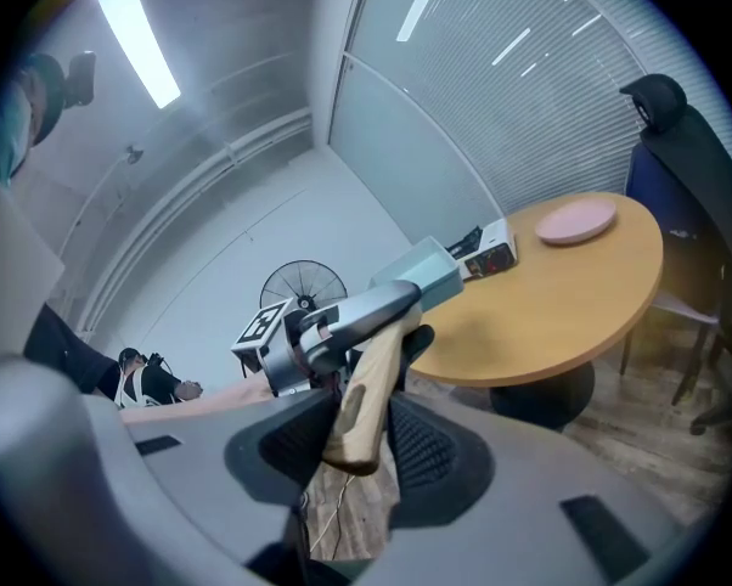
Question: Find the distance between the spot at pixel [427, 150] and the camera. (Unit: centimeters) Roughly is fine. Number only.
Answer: 106

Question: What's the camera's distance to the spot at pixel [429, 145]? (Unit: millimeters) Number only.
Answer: 1015

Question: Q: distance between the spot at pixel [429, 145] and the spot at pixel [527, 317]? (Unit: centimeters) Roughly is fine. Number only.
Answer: 128

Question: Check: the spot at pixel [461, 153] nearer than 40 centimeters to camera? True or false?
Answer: false

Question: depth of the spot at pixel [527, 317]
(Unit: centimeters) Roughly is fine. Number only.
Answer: 28

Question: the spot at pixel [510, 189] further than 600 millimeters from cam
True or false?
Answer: true

